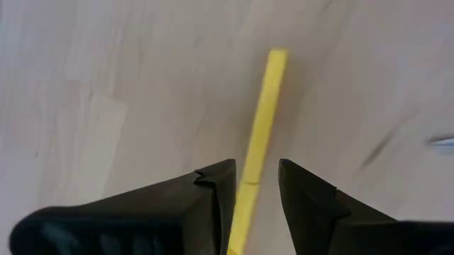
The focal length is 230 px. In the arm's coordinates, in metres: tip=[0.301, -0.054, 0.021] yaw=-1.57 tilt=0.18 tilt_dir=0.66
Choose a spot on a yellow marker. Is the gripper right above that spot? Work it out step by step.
Yellow marker: pixel (263, 106)
Spot straight below the gripper: (251, 154)
Offset right in the image: about 0.006 m
Offset up in the image: about 0.028 m
Image right, in the arm's axes = (cos(yaw), sin(yaw)) = (cos(-1.57), sin(-1.57)) = (0.001, -1.000)
Image up, in the arm's axes = (-sin(yaw), cos(yaw)) = (1.000, 0.001)
Move = offset right * image right + offset up * image up = 0.006 * (0.001, -1.000) + 0.028 * (1.000, 0.001) = (0.028, -0.006) m
New position = tip + move = (0.301, -0.054) + (0.028, -0.006) = (0.329, -0.060) m
Length of the move = sqrt(0.028^2 + (-0.006)^2) = 0.029 m
Lined up (within 0.02 m)? 0.029 >= 0.02, so no
